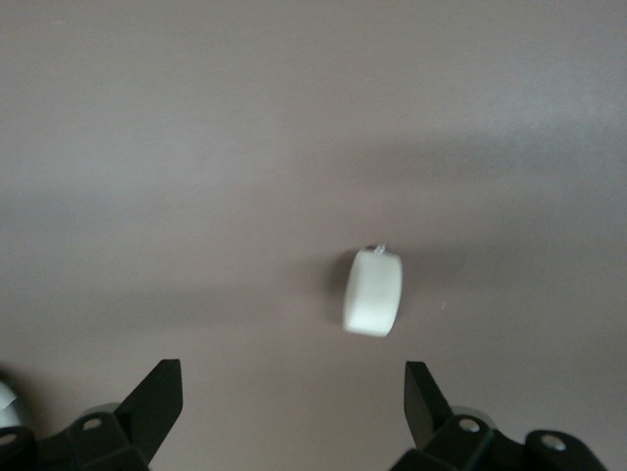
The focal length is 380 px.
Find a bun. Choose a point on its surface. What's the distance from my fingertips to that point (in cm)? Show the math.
Where the fingertips would meet: at (292, 383), depth ≈ 16.4 cm
Bun: at (373, 291), depth ≈ 27.9 cm
Forward = object depth - fingertip depth = 27.9 - 16.4 = 11.5 cm
Right of the fingertips ≈ 5.2 cm
Down from the fingertips ≈ -2.4 cm
Distance = √(forward² + right² + down²) = √(11.5² + 5.2² + (-2.4)²) = 12.8 cm
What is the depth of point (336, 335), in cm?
32.4
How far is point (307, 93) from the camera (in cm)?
28.3
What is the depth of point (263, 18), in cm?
27.3
